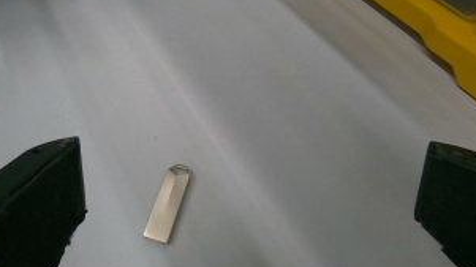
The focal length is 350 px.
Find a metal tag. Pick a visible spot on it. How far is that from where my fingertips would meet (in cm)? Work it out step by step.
Where the fingertips would meet: pixel (241, 143), depth ≈ 11.2 cm
Metal tag: pixel (168, 203), depth ≈ 16.8 cm
Forward = object depth - fingertip depth = 16.8 - 11.2 = 5.6 cm
Right of the fingertips ≈ -3.1 cm
Down from the fingertips ≈ 3.3 cm
Distance = √(forward² + right² + down²) = √(5.6² + (-3.1)² + 3.3²) = 7.2 cm
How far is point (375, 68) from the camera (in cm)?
19.7
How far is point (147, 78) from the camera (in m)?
0.213
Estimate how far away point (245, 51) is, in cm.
21.5
